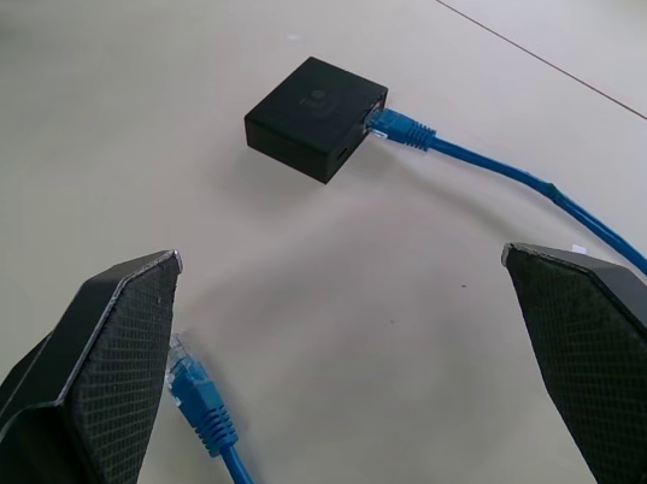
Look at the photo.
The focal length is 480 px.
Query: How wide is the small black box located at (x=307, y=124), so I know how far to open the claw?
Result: roughly 4.7 centimetres
